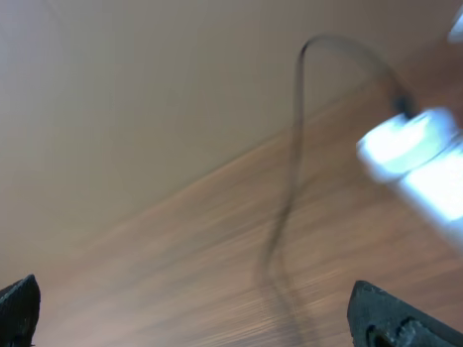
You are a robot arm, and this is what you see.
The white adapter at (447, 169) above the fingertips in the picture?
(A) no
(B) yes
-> (B)
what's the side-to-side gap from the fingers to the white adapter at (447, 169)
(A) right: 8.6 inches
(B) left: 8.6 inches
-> (A)
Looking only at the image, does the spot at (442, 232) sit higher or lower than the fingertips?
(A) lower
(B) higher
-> (B)
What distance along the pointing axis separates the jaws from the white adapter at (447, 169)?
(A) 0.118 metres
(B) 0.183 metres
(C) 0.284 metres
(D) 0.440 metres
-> (B)
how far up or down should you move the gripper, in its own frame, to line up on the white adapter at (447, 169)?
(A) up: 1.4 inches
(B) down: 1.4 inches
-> (B)
